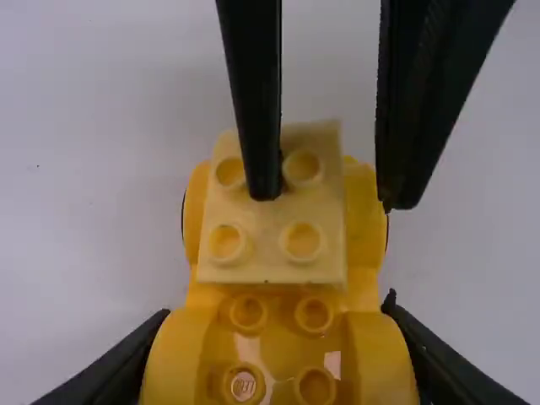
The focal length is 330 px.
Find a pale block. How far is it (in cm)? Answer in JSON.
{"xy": [325, 212], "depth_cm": 7.4}
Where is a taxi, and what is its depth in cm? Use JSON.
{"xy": [283, 305], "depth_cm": 8.1}
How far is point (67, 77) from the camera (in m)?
0.169
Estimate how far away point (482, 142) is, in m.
0.144
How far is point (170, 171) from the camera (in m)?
0.135
